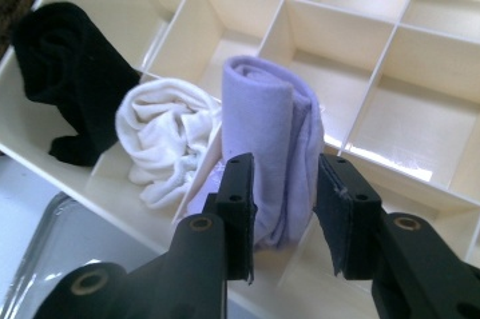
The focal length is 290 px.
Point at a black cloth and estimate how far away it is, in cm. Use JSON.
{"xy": [80, 76], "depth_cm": 13.4}
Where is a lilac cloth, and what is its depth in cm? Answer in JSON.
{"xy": [272, 120], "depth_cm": 8.7}
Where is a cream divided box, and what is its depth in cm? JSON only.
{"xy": [420, 70], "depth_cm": 15.4}
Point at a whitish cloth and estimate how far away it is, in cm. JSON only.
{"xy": [169, 112], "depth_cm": 14.6}
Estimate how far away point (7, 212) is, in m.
0.23
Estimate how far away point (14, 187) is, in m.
0.23
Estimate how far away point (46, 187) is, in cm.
22.5
